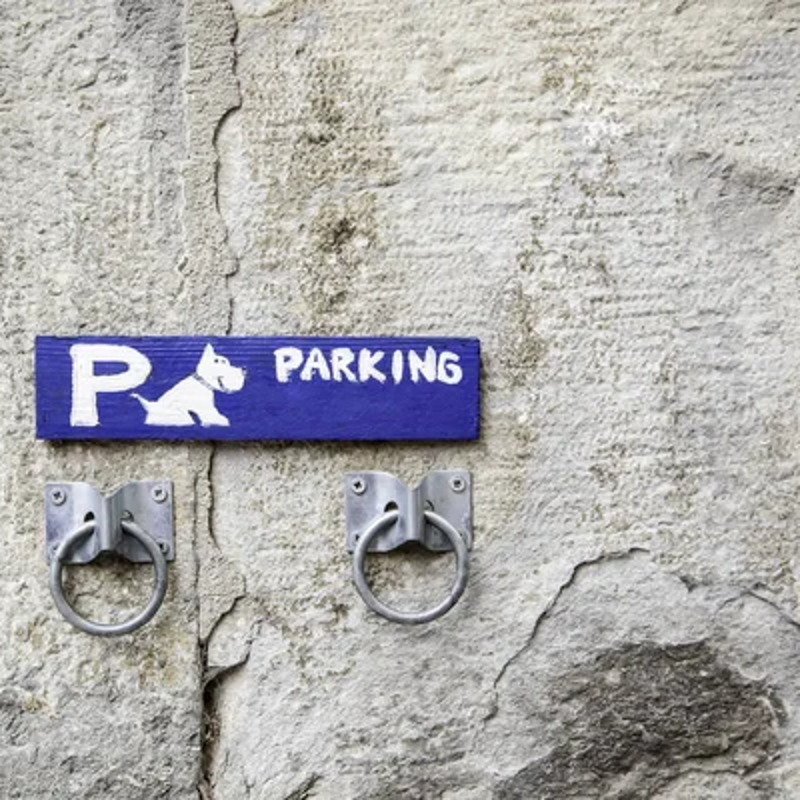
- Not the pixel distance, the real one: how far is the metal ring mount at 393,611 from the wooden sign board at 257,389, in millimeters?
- around 169 millimeters
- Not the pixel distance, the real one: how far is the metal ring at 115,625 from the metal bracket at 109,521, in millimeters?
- around 69 millimeters
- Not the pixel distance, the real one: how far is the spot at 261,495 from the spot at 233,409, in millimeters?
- around 64 millimeters
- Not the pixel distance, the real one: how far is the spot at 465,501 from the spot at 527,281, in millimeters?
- around 152 millimeters
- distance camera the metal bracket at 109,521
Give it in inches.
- around 36.2 inches
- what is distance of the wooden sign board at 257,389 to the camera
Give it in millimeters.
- around 924 millimeters
